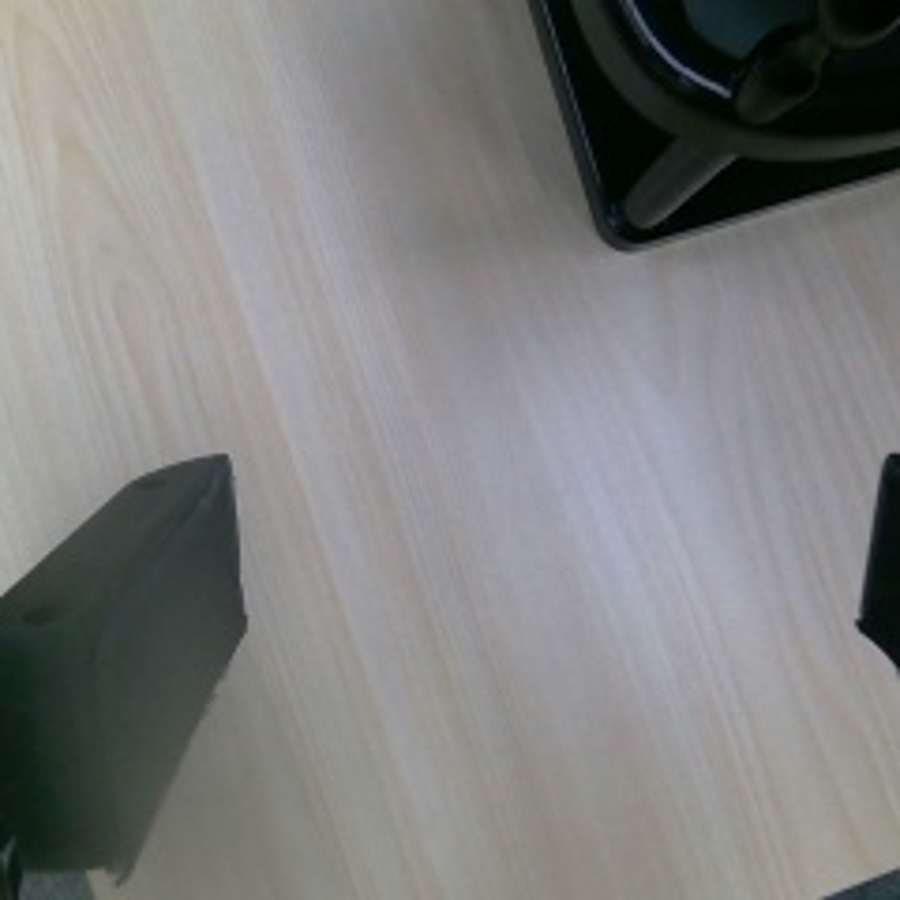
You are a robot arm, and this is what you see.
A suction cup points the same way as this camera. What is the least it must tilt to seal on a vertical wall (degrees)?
88 deg
